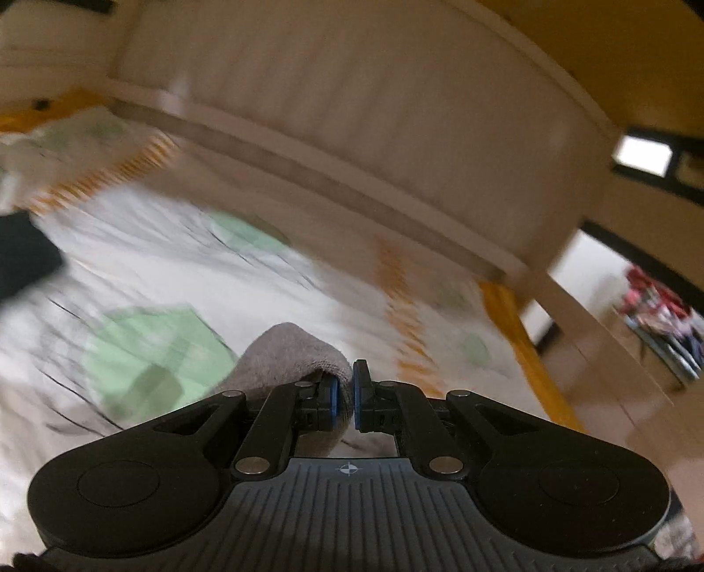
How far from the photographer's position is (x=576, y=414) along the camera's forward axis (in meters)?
0.742

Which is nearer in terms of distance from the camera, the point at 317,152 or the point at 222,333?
the point at 222,333

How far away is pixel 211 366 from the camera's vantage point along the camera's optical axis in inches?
17.09

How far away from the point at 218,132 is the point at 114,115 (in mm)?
444

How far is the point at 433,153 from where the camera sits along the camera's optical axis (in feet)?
3.428

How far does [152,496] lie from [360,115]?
1.137 meters

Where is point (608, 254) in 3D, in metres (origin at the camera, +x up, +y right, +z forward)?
(0.194, 1.292, 1.236)

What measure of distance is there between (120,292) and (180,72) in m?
0.920

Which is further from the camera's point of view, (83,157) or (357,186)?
(357,186)

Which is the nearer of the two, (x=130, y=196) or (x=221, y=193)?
(x=130, y=196)

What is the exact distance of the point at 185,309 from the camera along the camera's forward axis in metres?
0.501

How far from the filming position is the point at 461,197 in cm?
112.1

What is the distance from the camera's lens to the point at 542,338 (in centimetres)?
100.6

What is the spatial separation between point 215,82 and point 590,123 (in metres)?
1.454

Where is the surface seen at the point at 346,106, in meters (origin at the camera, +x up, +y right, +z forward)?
(0.626, -0.007, 0.967)

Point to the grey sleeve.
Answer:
(286, 352)

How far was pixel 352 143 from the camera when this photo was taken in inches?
40.58

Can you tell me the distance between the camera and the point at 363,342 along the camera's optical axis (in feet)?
2.101
